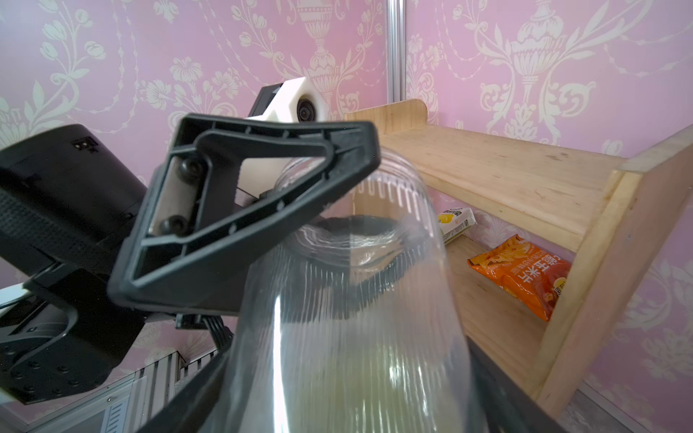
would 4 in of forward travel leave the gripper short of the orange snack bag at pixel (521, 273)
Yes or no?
yes
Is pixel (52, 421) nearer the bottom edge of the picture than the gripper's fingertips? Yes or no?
Yes.
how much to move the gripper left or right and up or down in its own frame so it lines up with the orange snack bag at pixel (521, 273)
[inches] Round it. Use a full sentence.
In the gripper's frame, pointing the fingers straight at the orange snack bag at pixel (521, 273) calls for a shift of 10 in right and 6 in down.
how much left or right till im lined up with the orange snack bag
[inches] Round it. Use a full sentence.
Taken left-right from the claw, the orange snack bag is located 10 in right.
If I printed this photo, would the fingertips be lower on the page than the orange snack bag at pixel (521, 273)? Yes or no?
Yes.
